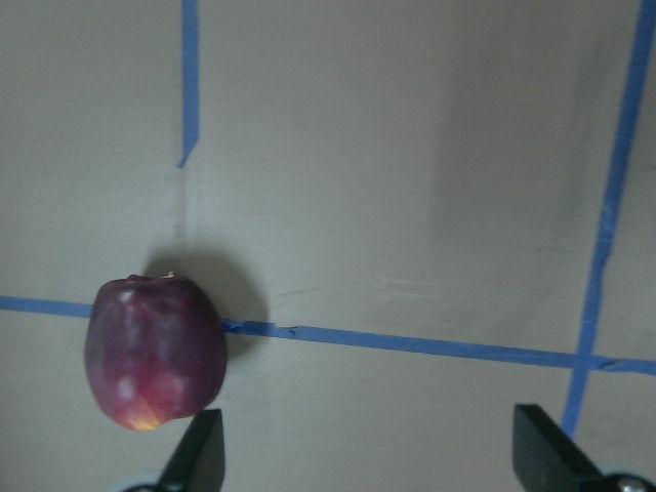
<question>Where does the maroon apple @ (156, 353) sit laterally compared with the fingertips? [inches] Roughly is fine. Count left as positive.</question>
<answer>4</answer>
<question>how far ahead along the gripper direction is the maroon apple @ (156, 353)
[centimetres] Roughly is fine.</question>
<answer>9</answer>
